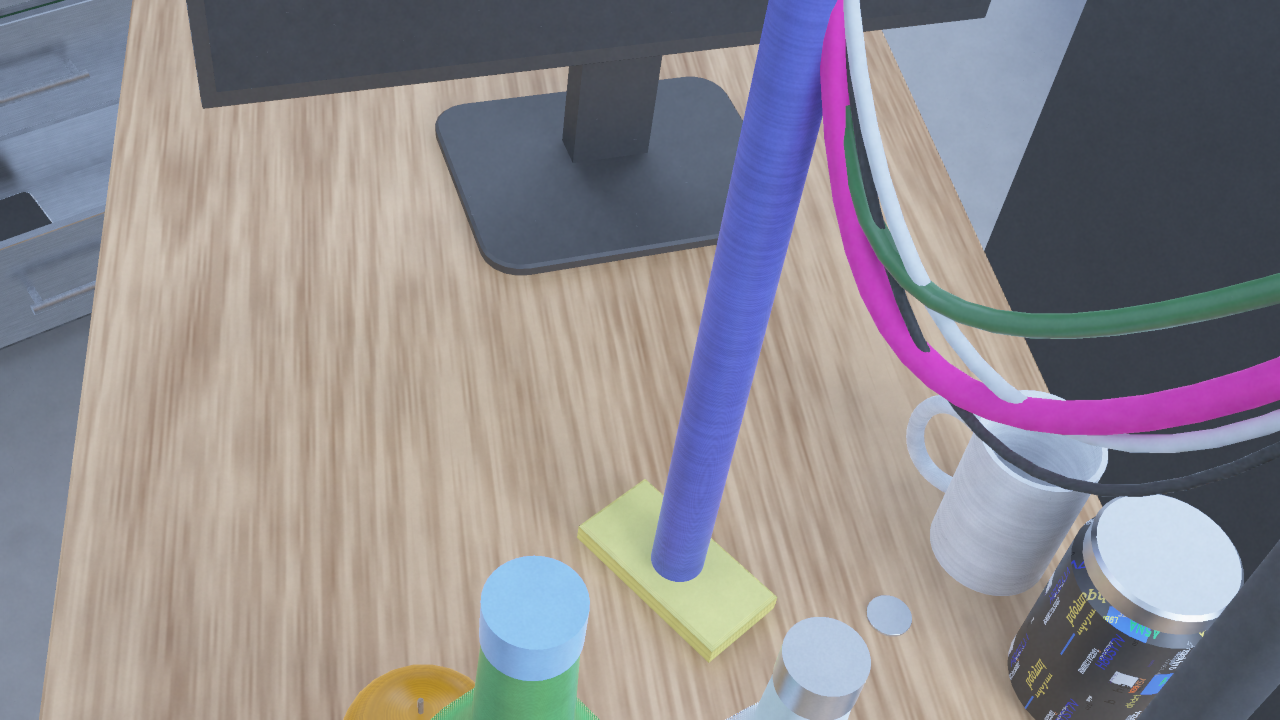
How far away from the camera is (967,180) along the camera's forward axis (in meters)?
2.12

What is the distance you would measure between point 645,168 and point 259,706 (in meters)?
0.46

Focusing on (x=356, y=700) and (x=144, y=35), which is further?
(x=144, y=35)

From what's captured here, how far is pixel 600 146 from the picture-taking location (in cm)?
95.2

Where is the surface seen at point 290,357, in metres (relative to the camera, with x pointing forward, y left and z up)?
(0.823, 0.207, 0.001)

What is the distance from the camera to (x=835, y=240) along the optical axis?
94.8 centimetres

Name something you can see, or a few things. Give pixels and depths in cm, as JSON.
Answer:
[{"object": "jar", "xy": [1123, 610], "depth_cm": 63.2}, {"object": "mug", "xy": [999, 507], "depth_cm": 71.7}]

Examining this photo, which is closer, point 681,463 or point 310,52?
point 681,463

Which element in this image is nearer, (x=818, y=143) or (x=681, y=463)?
(x=681, y=463)

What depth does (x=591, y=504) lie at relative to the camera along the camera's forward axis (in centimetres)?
77.7

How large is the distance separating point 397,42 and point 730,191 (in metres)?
0.35

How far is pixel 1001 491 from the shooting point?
71.0 cm

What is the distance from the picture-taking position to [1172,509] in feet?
2.17

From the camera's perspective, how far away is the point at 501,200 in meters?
0.92

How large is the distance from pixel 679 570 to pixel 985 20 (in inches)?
75.89

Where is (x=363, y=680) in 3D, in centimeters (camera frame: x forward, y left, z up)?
(69.0, 13.7, -15.9)

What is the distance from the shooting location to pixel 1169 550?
0.64 metres

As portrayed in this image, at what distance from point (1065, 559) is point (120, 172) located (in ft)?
2.09
